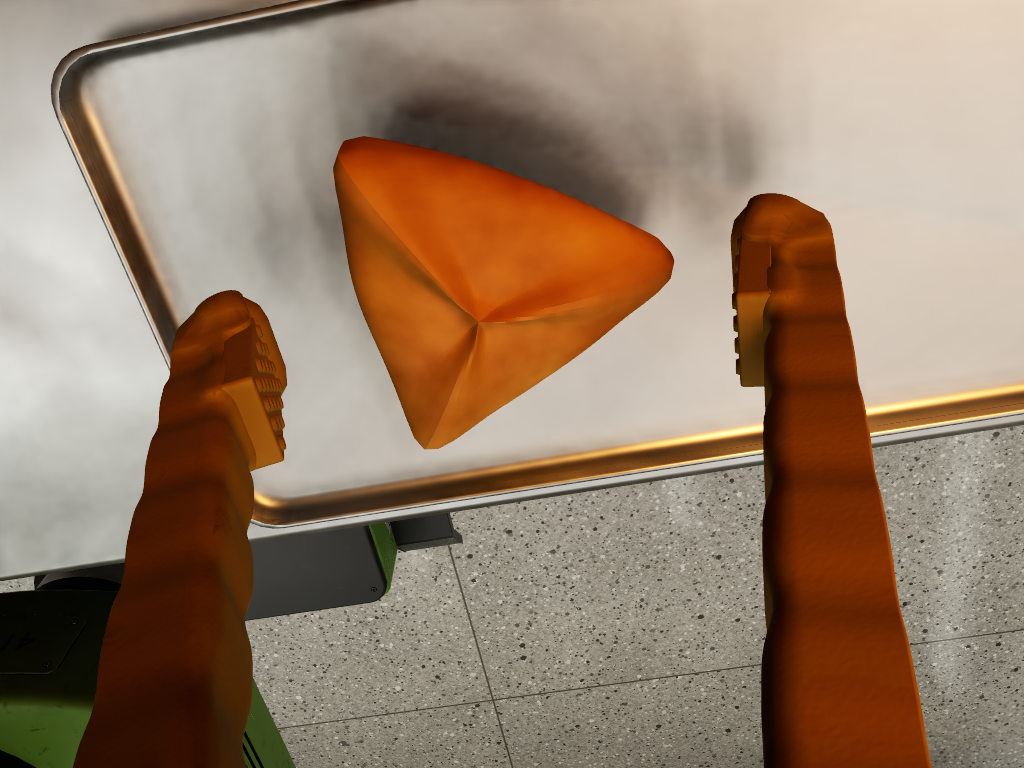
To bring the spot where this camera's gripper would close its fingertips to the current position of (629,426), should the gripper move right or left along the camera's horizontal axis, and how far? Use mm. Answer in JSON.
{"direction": "right", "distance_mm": 34}

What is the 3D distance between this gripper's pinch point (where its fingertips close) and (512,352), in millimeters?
12

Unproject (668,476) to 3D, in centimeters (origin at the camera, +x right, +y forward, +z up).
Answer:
(4.4, 22.6, -2.6)

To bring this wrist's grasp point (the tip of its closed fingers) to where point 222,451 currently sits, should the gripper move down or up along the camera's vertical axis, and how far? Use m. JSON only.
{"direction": "down", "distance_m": 0.029}

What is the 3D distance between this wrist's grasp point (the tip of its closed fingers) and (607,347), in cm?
4.2

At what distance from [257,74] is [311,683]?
1.570 meters

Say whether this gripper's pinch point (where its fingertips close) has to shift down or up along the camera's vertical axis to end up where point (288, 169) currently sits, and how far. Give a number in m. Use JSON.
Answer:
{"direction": "up", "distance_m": 0.029}

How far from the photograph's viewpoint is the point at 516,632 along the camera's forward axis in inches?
58.99

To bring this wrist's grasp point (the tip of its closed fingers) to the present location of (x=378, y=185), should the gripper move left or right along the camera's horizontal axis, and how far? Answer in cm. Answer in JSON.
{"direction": "left", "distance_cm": 2.3}

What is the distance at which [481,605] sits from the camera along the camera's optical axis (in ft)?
4.805

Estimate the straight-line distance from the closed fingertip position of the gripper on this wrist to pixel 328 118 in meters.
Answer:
0.054

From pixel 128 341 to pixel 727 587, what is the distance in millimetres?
1388

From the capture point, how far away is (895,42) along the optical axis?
16.9 cm

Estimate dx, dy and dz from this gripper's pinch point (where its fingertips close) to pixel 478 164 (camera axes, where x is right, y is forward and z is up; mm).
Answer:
(-4, -10, 26)

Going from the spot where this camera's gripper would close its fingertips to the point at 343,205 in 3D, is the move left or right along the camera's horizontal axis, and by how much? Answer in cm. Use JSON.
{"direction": "left", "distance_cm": 3.1}

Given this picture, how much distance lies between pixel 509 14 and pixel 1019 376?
0.157 metres

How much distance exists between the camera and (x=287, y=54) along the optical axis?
0.169 meters

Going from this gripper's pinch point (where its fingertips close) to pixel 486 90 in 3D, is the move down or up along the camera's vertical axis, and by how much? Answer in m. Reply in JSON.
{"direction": "up", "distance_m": 0.044}

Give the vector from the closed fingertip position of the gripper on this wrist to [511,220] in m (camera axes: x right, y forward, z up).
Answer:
(0.003, -0.013, 0.014)

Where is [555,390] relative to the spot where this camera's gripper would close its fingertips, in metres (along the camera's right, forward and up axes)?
(0.014, 0.036, -0.020)
